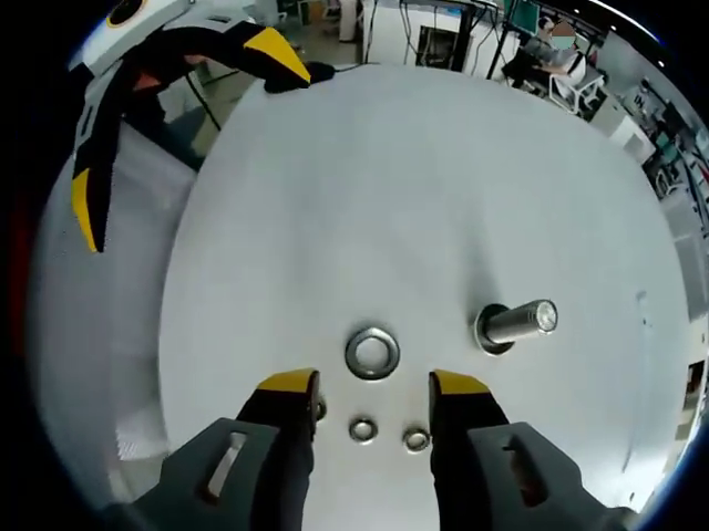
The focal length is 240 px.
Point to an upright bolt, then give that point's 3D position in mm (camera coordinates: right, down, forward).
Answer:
[519, 323], at (81, 28, 101)

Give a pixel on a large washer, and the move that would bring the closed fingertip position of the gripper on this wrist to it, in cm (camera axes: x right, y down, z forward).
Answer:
(373, 352), offset (0.2, -0.7, 2.4)

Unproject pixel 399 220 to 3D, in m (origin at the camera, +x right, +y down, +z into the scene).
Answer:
(0.028, -0.040, 0.184)

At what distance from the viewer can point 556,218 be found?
0.618ft

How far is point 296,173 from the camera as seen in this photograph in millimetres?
204

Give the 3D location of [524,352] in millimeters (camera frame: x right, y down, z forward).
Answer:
(126, 65, 145)

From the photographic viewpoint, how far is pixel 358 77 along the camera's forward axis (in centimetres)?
27.9

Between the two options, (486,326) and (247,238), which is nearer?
(486,326)

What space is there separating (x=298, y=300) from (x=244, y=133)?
235mm

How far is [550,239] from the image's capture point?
0.588ft

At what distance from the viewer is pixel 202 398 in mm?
134

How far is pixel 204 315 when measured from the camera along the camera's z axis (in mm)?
158

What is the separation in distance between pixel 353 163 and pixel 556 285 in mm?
224

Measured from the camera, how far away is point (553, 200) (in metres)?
0.197

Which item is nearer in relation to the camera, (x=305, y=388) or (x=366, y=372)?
(x=305, y=388)

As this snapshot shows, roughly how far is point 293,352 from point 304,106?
0.957 feet

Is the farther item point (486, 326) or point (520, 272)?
point (520, 272)

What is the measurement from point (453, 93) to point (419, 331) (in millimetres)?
349

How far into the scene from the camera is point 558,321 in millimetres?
152
